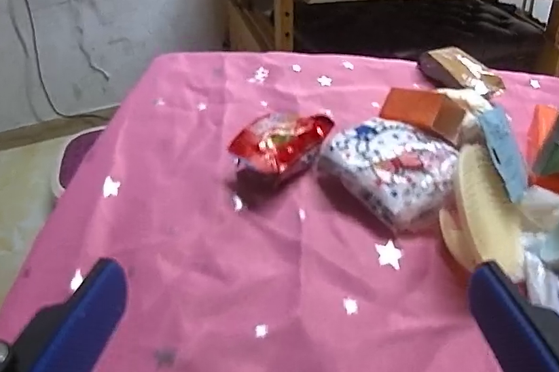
Prompt: Wider than 2 cm? I mean the red foil snack wrapper.
Options: No | Yes
Response: Yes

Prompt: I want to know how far the white patterned packet at column 390, row 170 is from the red foil snack wrapper at column 281, row 142.
Options: 6.3 cm | 11.8 cm
Response: 6.3 cm

Prompt: Estimate the camera's range to the red foil snack wrapper.
Options: 24.0 cm | 15.7 cm
Response: 24.0 cm

